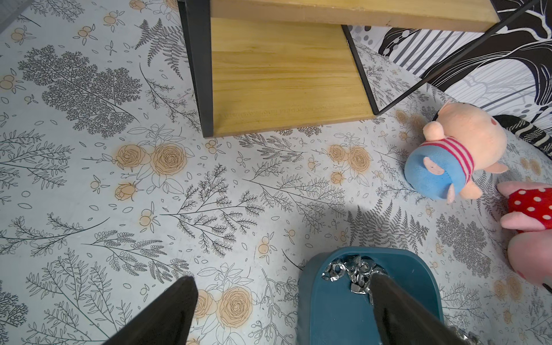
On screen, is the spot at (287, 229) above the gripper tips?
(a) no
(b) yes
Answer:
b
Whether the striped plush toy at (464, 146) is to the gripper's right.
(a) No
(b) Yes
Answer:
b
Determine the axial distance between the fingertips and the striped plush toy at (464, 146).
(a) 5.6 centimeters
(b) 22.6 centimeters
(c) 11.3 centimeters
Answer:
b
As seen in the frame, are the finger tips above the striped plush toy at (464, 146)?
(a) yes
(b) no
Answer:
b
